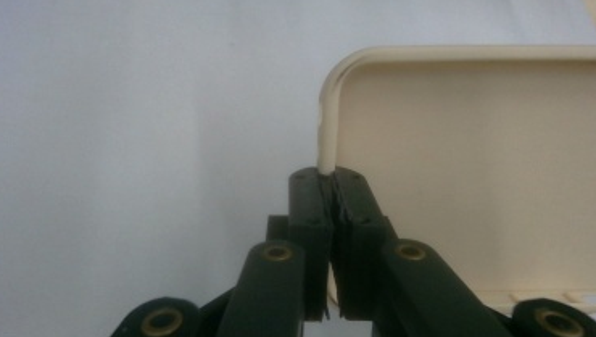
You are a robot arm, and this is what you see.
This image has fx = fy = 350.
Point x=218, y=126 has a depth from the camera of 17.6 cm.
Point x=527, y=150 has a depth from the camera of 9.5 cm.
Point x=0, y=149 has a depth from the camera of 14.1 cm.
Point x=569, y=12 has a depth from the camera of 33.7 cm.
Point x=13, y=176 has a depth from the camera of 13.9 cm.
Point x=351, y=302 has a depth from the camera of 6.8 cm.
